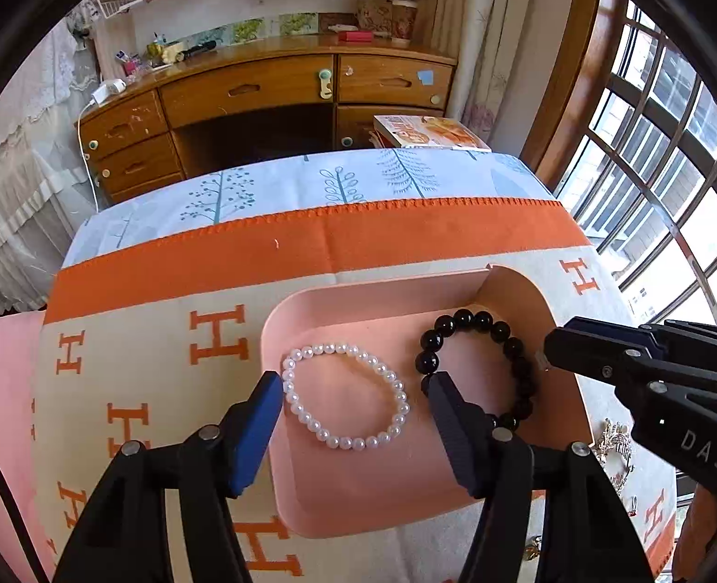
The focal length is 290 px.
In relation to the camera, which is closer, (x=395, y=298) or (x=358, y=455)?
(x=358, y=455)

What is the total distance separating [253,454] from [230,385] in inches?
4.18

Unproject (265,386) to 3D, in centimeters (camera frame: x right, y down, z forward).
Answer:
(-3.6, 3.7, 10.3)

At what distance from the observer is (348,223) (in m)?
0.251

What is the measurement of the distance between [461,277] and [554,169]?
75.1 centimetres

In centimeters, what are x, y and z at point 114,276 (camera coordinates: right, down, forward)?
(-24.3, -1.9, 20.8)

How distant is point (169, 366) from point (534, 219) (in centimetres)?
38.5

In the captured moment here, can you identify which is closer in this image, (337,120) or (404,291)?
(404,291)

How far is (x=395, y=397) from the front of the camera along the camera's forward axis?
0.543ft

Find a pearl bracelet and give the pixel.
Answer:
[346,397]

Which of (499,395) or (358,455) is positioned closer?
(358,455)

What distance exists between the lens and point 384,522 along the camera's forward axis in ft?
0.312

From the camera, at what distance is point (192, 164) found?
78.8 centimetres

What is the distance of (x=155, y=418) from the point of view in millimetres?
148

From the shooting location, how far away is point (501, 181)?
1.050 feet

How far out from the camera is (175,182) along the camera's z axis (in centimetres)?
77.0

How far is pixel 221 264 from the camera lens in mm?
221

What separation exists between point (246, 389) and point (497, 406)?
0.169m
